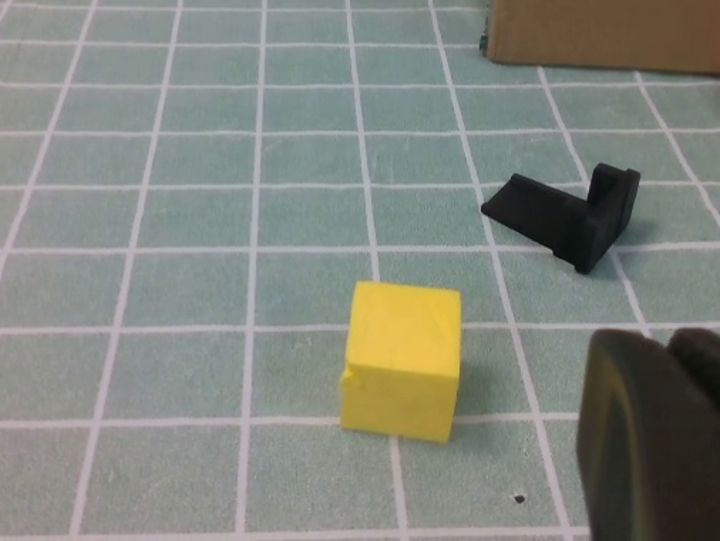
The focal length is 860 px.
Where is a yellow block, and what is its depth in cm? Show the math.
Location: (403, 359)
Edge pixels: (392, 434), (414, 286)
Apparent size = √((414 − 392)² + (434 − 286)²) = 150 px
Actual size ≈ 4.7 cm
Distance = focal length × actual size / apparent size = 860 × 4.7 / 150 = 26.9 cm
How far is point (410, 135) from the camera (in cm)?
40.2
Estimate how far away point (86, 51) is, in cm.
45.7
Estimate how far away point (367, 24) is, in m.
0.481
